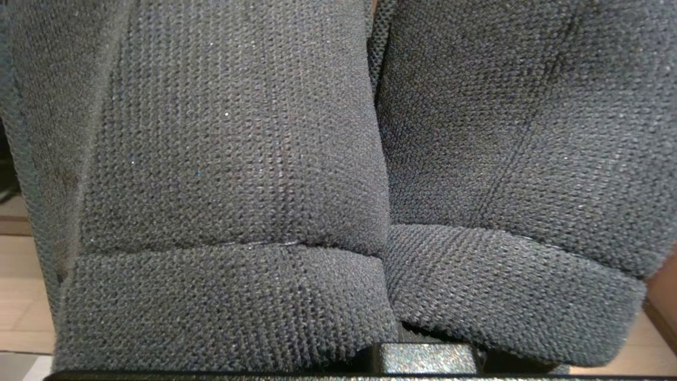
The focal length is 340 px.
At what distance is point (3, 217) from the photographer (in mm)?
837

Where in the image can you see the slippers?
(338, 174)
